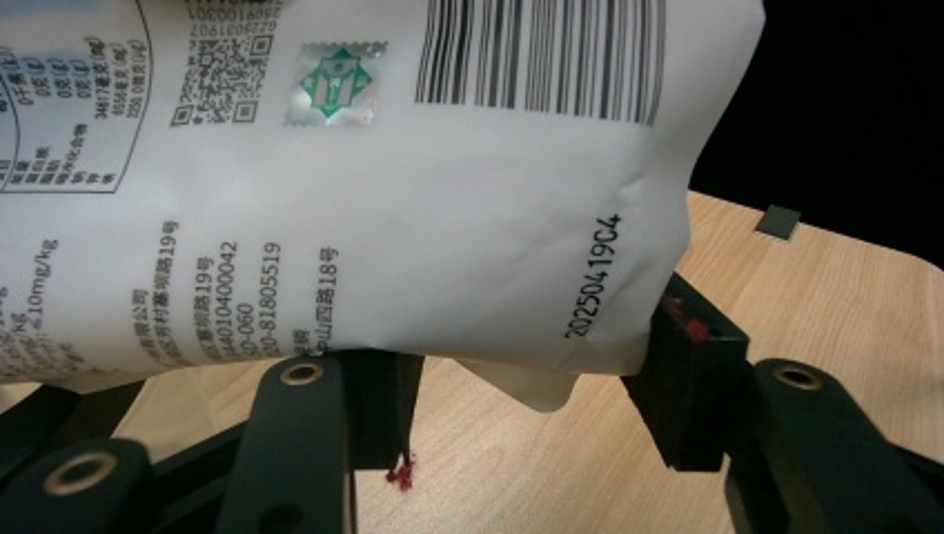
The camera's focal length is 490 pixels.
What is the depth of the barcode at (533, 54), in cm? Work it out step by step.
Actual size ≈ 2.9 cm
Endpoints: (423, 48), (661, 62)
Size in the image = √((661 − 423)² + (62 − 48)²) = 238 px
Depth = focal length × actual size ÷ size in the image = 490 × 2.9 ÷ 238 = 6.0 cm
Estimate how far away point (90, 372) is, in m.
0.066
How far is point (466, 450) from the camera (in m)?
0.180
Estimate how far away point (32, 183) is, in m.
0.063
